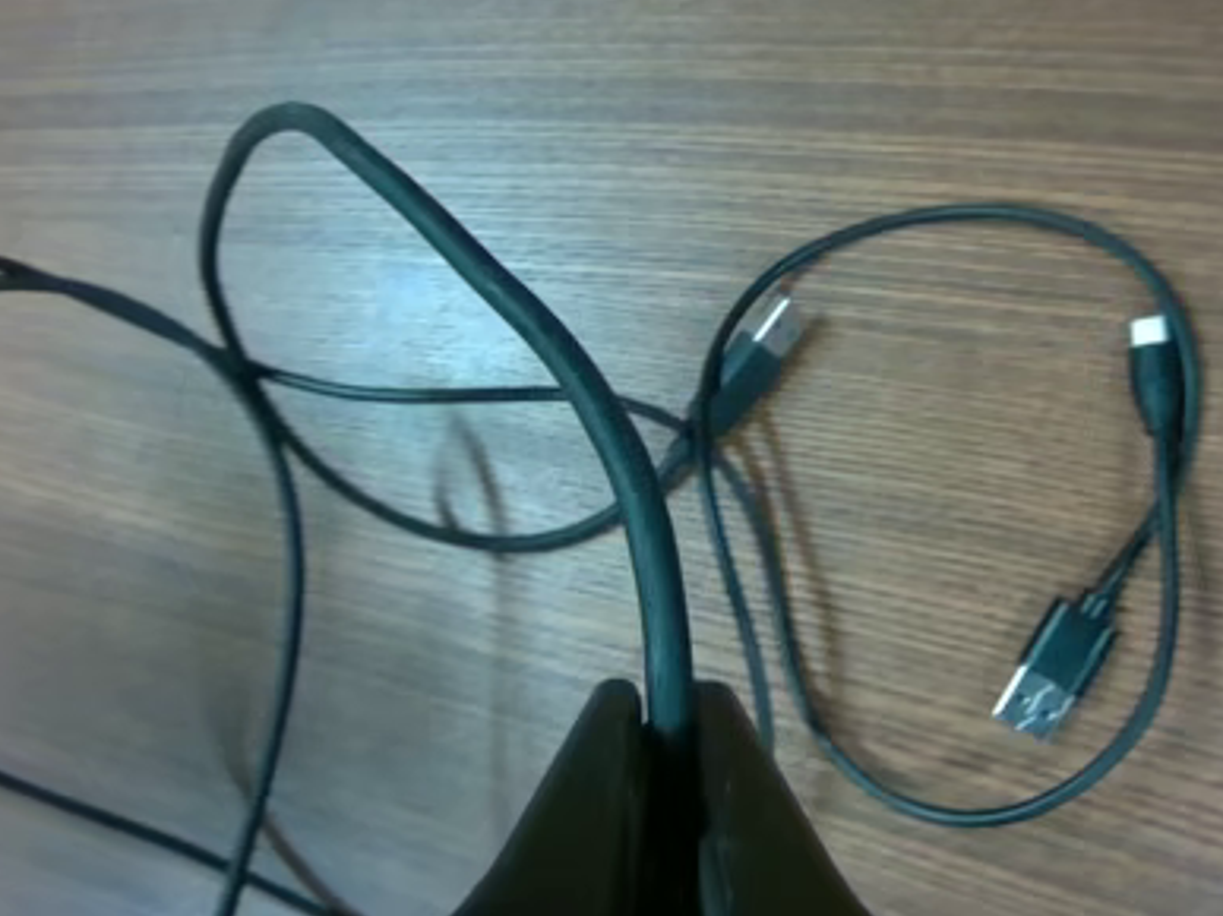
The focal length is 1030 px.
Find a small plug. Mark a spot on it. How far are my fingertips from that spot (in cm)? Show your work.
Where the fingertips would meet: at (667, 727), depth ≈ 9.5 cm
Small plug: at (1069, 649), depth ≈ 22.1 cm
Forward = object depth - fingertip depth = 22.1 - 9.5 = 12.6 cm
Right of the fingertips ≈ 8.7 cm
Down from the fingertips ≈ 3.0 cm
Straight-line distance = √(forward² + right² + down²) = √(12.6² + 8.7² + 3.0²) = 15.6 cm
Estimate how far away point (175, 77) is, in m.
0.358
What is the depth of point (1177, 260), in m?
0.236
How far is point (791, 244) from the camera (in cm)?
26.8
